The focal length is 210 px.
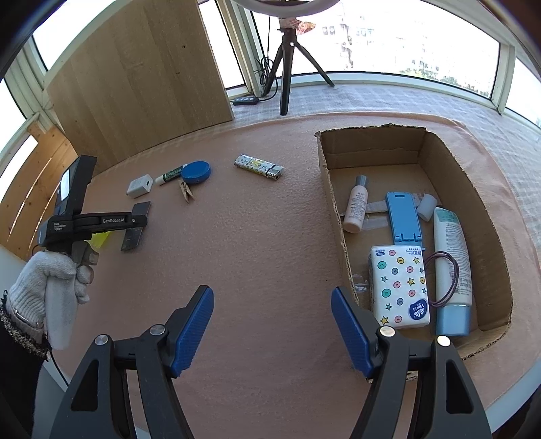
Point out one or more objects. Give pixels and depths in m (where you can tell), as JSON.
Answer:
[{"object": "small bottle", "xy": [357, 206], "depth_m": 0.206}, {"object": "wooden board", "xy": [142, 81], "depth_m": 0.308}, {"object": "cardboard box", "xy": [338, 209]}, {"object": "tube", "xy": [451, 270]}, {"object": "tripod", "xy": [287, 57], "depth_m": 0.301}, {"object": "blue stand", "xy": [404, 220], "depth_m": 0.202}]

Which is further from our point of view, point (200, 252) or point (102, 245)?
point (102, 245)

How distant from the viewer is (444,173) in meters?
0.190

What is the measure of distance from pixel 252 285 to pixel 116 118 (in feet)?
1.791

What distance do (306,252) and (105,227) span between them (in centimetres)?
24.5

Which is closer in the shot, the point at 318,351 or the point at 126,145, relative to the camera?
the point at 318,351

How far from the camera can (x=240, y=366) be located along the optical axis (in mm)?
178

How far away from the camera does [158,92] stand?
1.107 ft

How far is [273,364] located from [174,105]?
0.510 m

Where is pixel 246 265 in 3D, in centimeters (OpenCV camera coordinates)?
(-2.8, 3.5, 23.2)

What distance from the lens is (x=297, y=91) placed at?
0.428m

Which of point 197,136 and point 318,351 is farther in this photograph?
point 197,136

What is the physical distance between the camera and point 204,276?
0.775ft

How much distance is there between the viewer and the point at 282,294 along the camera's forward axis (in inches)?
8.17

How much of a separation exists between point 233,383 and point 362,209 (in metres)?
0.225

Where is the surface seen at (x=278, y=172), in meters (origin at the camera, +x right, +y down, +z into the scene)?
(0.010, -0.086, 0.279)

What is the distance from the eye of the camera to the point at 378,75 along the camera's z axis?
1.297ft

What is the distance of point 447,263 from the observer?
0.146 meters
